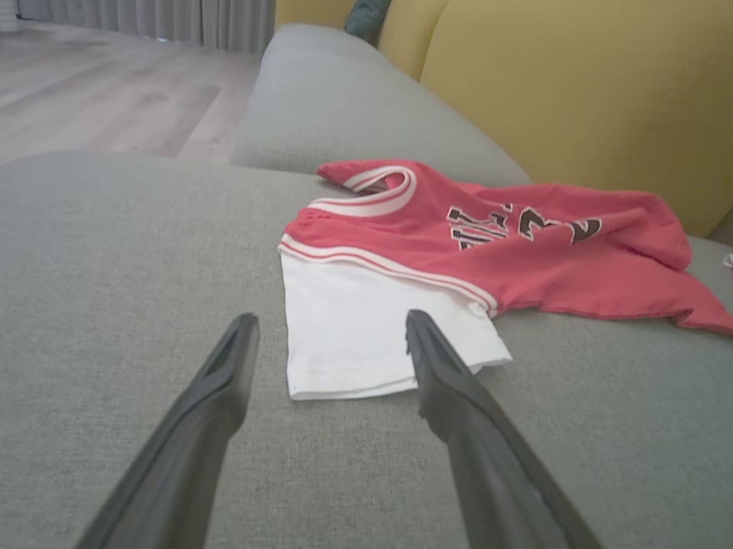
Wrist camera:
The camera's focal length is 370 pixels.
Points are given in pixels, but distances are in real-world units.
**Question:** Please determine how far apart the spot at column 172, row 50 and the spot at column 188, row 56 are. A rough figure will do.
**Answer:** around 8 inches

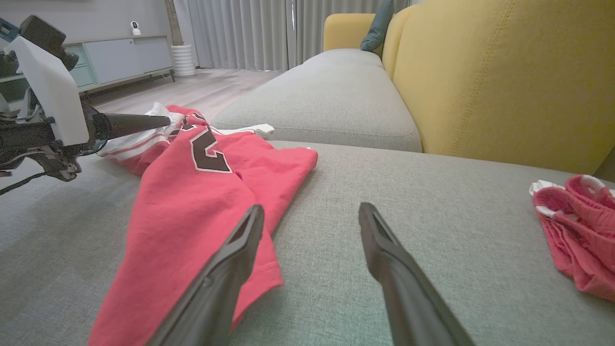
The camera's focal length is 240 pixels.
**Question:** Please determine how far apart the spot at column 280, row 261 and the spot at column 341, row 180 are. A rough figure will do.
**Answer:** around 5 inches

